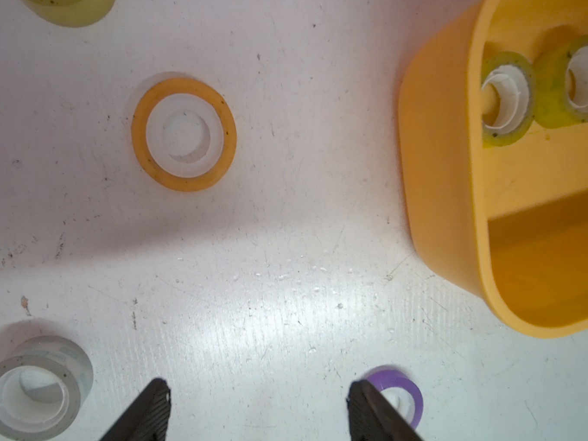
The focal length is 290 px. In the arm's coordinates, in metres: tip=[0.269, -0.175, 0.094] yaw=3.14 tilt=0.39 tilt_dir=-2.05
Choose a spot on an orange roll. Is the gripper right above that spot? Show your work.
Orange roll: pixel (185, 131)
Where the gripper would land: (230, 303)
Offset right in the image ≈ -0.023 m
Offset up in the image ≈ 0.093 m
Image right, in the arm's axes = (cos(yaw), sin(yaw)) = (cos(3.14), sin(3.14)) = (-1.000, 0.002)
Image up, in the arm's axes = (-sin(yaw), cos(yaw)) = (-0.002, -1.000)
Move = offset right · image right + offset up · image up = -0.023 · (-1.000, 0.002) + 0.093 · (-0.002, -1.000) = (0.023, -0.093) m
Target = tip + move = (0.269, -0.175) + (0.023, -0.093) = (0.292, -0.268) m
Length of the move = √(0.023² + (-0.093)²) = 0.096 m
Lined up (within 0.02 m)? 0.096 ≥ 0.02, so no
